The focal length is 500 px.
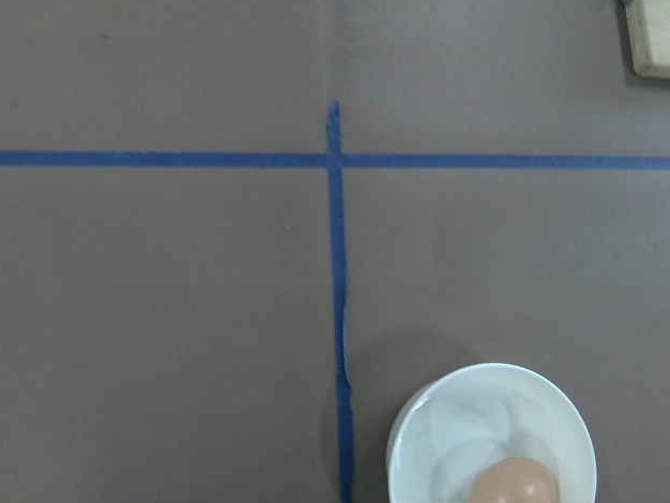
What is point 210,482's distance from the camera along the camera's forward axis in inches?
11.24

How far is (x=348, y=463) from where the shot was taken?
0.986 ft

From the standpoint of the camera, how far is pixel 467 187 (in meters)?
0.34

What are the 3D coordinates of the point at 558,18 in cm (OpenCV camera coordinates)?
(16.8, -17.5, 37.5)

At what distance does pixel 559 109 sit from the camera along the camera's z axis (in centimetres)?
36.3

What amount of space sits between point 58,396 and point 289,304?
0.14 meters

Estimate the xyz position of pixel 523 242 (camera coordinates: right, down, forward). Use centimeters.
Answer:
(13.0, -0.6, 34.3)

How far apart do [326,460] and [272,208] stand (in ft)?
0.52

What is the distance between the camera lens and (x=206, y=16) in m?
0.33

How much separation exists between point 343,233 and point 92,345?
0.532 ft

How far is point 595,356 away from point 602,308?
0.03 meters

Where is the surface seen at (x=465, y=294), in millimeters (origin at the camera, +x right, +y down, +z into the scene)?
(86, 29, 330)

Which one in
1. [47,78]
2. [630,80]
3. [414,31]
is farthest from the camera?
[630,80]

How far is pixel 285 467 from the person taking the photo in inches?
11.57

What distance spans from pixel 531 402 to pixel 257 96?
10.23 inches

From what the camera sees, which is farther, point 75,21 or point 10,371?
point 75,21

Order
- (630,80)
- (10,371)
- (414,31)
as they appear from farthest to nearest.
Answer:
1. (630,80)
2. (414,31)
3. (10,371)

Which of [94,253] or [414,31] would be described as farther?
[414,31]

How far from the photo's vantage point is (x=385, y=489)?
0.992 feet

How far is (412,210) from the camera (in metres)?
0.33

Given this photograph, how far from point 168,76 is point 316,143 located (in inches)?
4.01

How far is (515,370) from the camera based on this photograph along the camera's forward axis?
0.30m

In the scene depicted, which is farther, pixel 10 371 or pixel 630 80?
pixel 630 80
